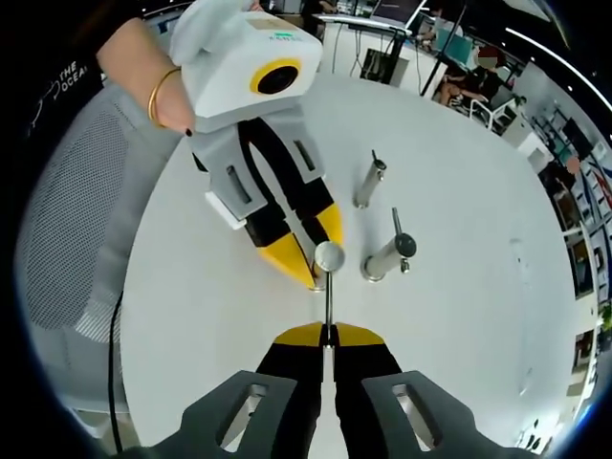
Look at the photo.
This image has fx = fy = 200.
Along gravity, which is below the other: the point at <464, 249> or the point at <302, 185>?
The point at <464, 249>
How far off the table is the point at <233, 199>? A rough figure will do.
8 cm
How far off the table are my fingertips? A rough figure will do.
4 cm
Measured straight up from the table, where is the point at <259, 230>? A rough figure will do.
7 cm
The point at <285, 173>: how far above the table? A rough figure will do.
7 cm
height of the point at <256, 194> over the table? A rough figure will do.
8 cm
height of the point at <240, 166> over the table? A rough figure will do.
9 cm
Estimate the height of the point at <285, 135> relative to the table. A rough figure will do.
9 cm
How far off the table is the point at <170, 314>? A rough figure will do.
0 cm
